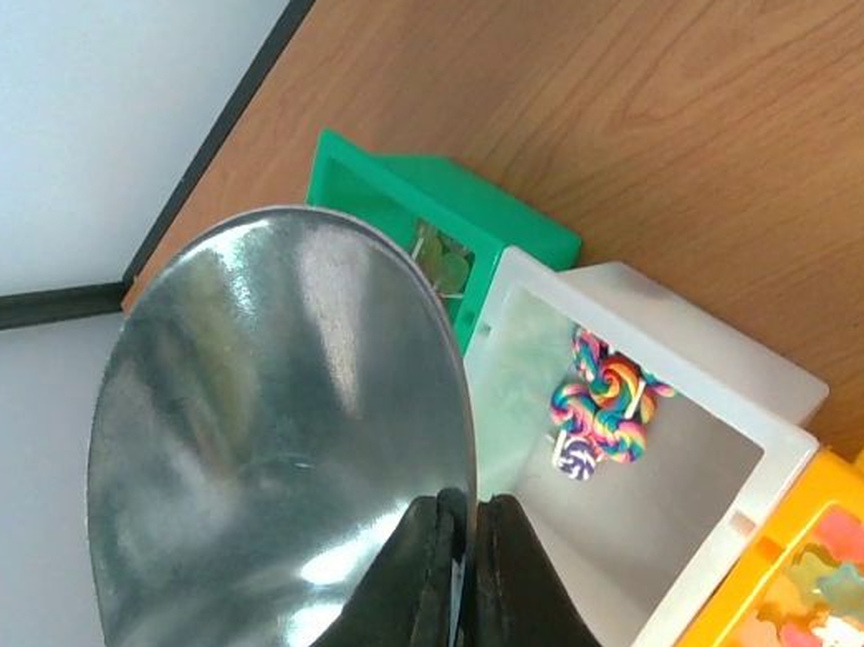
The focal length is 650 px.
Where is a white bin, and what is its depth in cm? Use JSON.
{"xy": [644, 536], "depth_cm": 30.9}
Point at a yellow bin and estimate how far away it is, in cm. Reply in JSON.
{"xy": [856, 598], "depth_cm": 23.9}
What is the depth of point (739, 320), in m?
0.265
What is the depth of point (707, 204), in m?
0.267
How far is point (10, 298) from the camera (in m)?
0.690
